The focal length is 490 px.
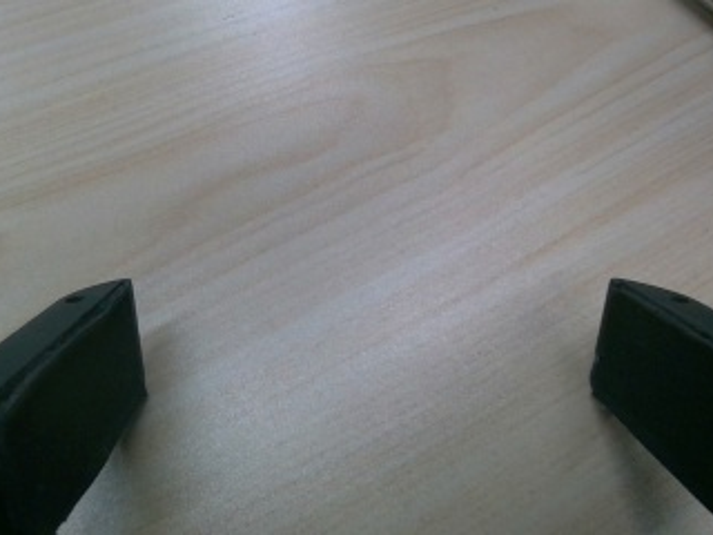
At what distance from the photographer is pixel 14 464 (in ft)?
0.18

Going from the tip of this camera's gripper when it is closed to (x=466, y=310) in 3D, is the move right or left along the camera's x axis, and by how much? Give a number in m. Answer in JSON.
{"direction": "right", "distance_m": 0.023}

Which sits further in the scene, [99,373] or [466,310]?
[466,310]

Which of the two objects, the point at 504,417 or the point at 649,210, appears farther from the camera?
the point at 649,210

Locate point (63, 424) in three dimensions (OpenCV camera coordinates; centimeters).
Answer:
(-4.0, 2.2, 6.3)

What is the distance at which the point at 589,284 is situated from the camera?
0.11 metres

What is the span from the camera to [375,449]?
9.3cm

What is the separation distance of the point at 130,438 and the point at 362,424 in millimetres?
45

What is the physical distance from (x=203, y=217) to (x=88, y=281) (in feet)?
0.10

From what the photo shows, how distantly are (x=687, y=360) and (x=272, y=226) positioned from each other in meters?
0.08

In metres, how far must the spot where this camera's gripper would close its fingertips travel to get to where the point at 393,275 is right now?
0.01

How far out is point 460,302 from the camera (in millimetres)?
109

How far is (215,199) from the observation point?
0.12 metres

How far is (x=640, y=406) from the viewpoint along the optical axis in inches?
3.15

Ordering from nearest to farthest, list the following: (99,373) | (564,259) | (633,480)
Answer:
(99,373), (633,480), (564,259)

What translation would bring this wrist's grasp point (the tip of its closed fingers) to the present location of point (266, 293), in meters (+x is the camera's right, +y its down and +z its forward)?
(-0.021, -0.002, -0.008)

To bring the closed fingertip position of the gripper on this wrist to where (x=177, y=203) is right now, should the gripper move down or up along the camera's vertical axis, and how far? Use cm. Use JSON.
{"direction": "up", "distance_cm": 2.3}

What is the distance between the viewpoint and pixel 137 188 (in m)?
0.12

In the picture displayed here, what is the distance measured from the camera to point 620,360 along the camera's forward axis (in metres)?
0.08

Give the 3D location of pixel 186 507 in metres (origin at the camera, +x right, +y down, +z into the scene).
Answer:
(-0.031, 0.044, 0.086)

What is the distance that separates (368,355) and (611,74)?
111mm

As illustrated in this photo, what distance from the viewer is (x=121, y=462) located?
3.48 inches

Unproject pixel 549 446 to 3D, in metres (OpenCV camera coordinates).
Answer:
(0.037, 0.035, 0.096)

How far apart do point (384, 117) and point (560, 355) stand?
0.243ft

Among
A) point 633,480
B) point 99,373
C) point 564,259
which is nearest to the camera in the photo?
point 99,373

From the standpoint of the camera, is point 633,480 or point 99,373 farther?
point 633,480

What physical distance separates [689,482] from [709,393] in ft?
0.05
